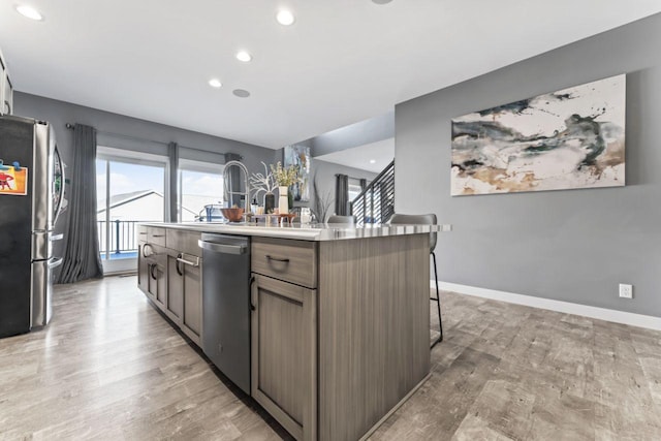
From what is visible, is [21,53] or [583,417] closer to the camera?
[583,417]

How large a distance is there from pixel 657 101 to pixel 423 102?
7.37 ft

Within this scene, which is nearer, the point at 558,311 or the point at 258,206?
the point at 258,206

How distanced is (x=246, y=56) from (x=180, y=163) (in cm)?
329

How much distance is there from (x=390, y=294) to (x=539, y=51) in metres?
3.28

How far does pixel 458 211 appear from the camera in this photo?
11.8 ft

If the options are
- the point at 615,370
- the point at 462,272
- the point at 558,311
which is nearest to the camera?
the point at 615,370

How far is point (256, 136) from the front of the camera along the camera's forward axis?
19.2ft

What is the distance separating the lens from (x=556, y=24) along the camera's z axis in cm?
248

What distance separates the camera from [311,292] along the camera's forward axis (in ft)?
3.13

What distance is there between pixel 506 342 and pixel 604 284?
1.39 m

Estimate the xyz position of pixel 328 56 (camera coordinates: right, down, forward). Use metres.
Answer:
(-0.02, -1.79, 2.99)

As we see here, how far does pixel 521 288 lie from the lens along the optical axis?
3.07 metres

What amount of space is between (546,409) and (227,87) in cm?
433

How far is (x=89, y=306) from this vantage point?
292cm

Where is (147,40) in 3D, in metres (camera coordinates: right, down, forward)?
(-1.81, -1.78, 2.71)

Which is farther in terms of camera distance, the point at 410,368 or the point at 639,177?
the point at 639,177

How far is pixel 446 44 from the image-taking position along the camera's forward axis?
277 centimetres

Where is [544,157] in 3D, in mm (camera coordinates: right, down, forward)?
(2255, -663, 2891)

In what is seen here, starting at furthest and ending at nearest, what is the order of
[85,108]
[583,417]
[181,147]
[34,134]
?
[181,147] → [85,108] → [34,134] → [583,417]

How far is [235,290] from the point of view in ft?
4.31

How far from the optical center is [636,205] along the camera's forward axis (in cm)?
245

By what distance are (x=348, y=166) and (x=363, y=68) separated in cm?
566
